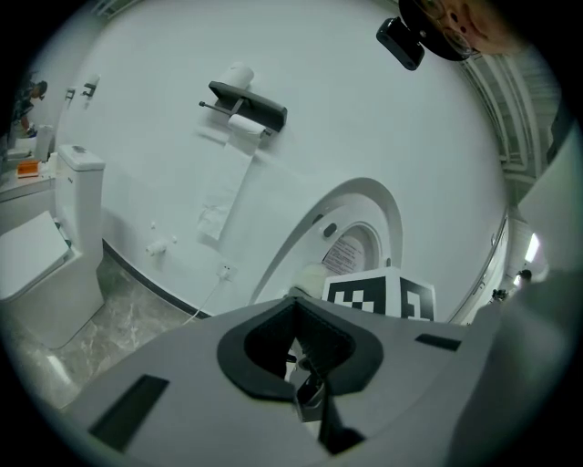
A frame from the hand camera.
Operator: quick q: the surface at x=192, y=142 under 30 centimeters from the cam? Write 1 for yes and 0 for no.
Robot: 0
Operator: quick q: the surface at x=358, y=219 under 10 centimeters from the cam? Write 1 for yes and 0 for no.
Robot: 0
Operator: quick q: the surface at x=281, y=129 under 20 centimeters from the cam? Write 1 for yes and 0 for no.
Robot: 0
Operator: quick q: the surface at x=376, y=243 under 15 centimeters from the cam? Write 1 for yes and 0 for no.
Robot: 0
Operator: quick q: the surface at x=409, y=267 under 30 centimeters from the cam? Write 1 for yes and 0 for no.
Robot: 0
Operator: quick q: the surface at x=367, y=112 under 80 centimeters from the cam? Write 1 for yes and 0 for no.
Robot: 1
